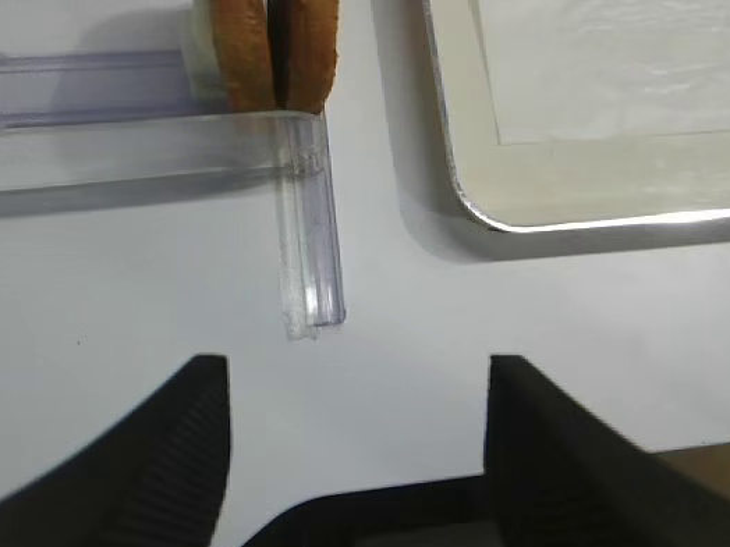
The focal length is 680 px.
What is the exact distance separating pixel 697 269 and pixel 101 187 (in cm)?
28.1

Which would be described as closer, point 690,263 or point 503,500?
point 503,500

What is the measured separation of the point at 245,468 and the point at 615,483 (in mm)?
231

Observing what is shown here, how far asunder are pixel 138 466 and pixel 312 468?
0.716ft

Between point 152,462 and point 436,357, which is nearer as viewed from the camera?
point 152,462

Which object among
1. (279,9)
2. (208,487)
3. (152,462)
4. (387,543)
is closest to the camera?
(152,462)

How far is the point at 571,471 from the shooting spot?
0.08 meters

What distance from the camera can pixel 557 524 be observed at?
3.42 inches

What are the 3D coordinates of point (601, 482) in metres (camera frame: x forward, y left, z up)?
(0.078, -0.026, -0.023)

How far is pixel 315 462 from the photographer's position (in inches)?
11.46

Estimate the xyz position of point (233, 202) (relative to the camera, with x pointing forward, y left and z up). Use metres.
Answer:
(0.314, 0.061, 0.033)

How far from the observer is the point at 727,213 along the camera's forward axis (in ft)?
1.04

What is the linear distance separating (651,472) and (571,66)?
304 mm

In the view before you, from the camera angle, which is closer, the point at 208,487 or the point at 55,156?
the point at 208,487

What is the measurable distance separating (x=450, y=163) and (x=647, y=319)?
11.6 cm

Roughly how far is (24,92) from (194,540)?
28.3cm

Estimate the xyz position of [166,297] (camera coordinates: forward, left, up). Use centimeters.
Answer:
(30.1, 8.8, -1.0)

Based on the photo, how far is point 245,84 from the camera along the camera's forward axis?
0.25m

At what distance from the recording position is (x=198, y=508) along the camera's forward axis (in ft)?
0.33

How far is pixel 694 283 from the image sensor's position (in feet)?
1.07

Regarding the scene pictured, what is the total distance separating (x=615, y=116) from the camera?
1.124 ft

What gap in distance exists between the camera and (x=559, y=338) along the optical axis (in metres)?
0.31

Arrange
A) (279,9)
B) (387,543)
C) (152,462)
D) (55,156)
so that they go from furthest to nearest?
(55,156)
(387,543)
(279,9)
(152,462)
